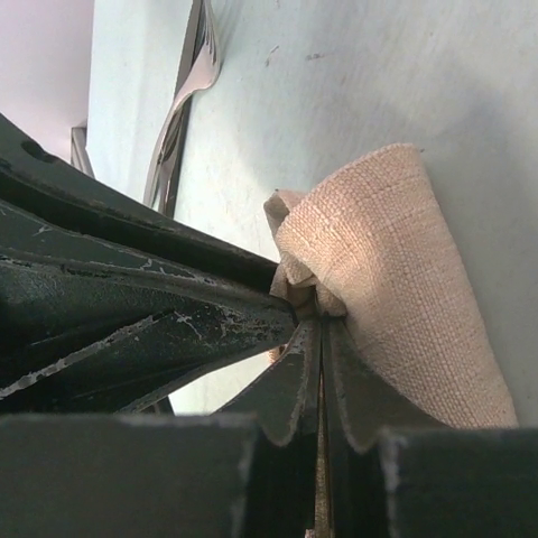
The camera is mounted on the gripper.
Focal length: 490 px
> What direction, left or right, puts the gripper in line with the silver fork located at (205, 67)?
Left.
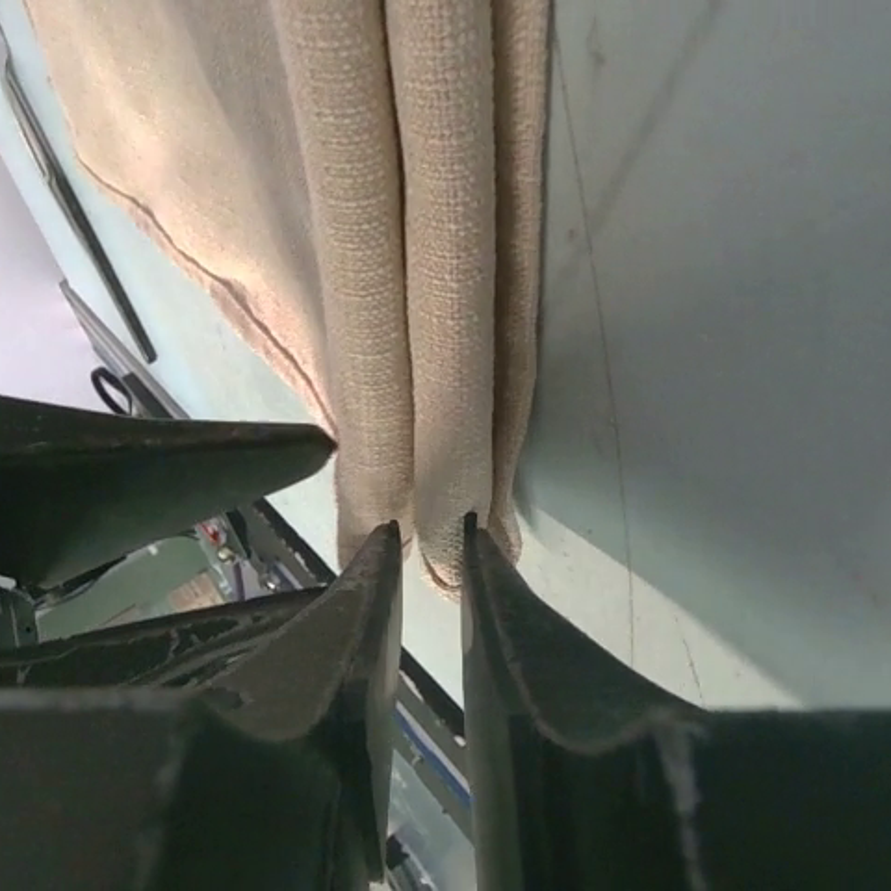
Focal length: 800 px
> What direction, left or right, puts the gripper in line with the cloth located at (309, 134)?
Left.
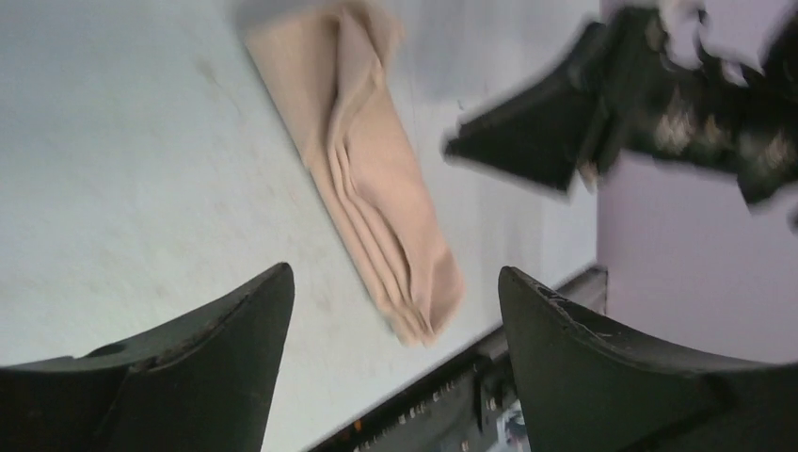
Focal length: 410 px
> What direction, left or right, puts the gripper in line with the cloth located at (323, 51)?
Left.
